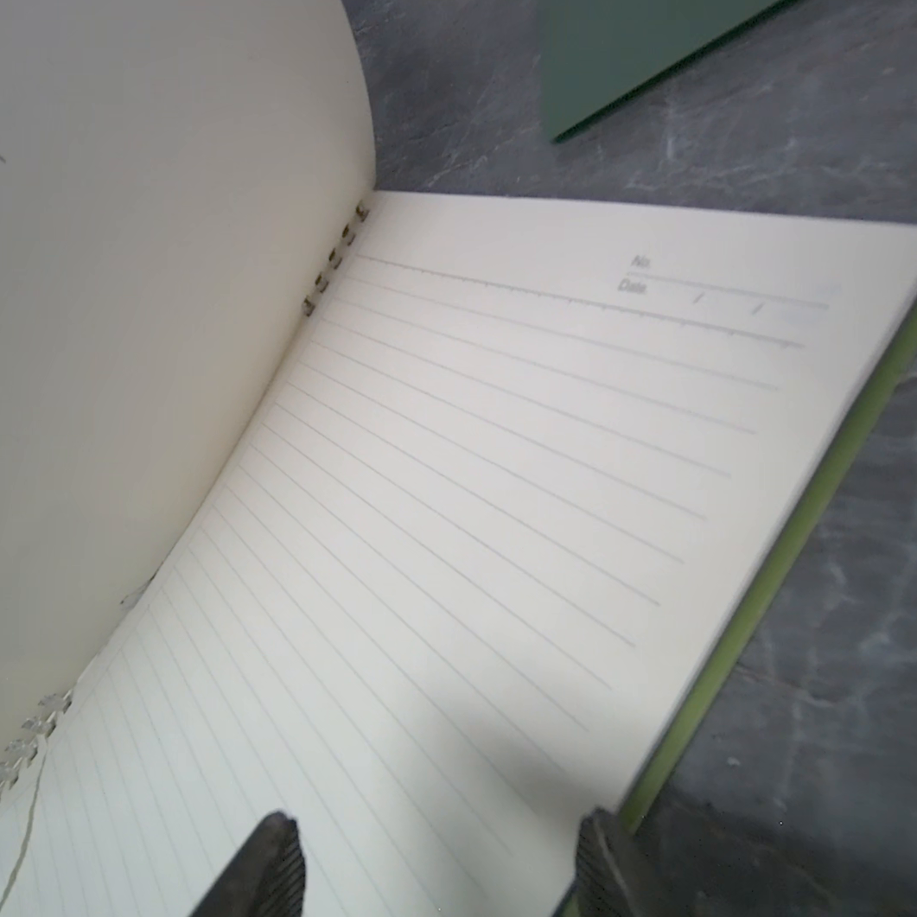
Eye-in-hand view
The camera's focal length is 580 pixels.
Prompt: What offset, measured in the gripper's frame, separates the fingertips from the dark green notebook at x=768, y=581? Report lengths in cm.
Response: 5.5 centimeters right, 3.4 centimeters up and 2.1 centimeters forward

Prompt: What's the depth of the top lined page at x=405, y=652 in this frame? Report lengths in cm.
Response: 13.5 centimeters

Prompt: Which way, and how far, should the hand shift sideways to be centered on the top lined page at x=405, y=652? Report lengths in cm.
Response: 0.9 centimeters left

